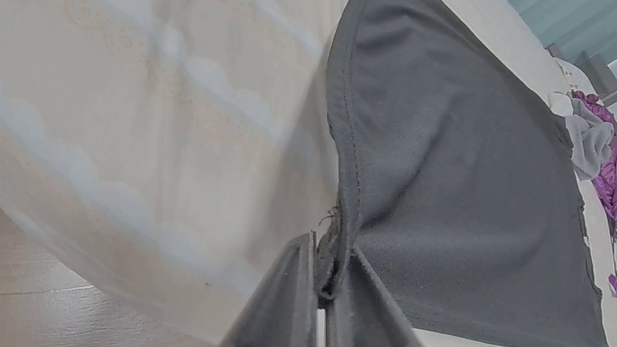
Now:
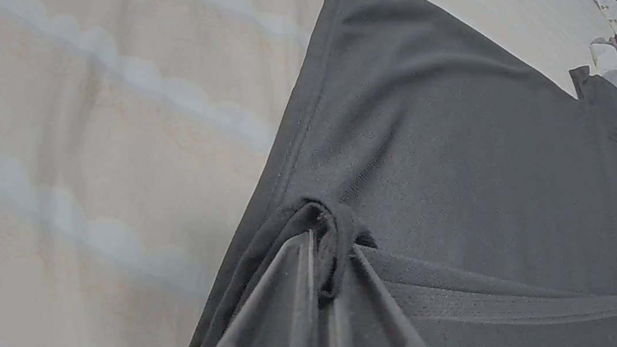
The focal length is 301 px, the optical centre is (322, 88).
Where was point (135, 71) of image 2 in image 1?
out of view
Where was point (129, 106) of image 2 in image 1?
out of view
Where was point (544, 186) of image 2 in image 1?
[500, 161]
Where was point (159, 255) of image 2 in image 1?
[241, 94]
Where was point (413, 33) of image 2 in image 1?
[415, 25]
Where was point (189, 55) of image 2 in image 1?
out of view
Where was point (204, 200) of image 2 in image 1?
[277, 70]
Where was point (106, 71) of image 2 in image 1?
out of view
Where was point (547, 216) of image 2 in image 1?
[502, 181]
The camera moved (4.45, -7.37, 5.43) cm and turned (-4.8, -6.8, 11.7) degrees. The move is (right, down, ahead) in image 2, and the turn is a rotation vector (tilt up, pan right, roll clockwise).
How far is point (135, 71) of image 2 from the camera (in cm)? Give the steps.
Match in image 1: out of view, so can't triangulate
Depth by eye ≈ 14.4 cm
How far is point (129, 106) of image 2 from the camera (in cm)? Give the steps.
Match in image 1: out of view, so can't triangulate
Depth by eye ≈ 13.4 cm
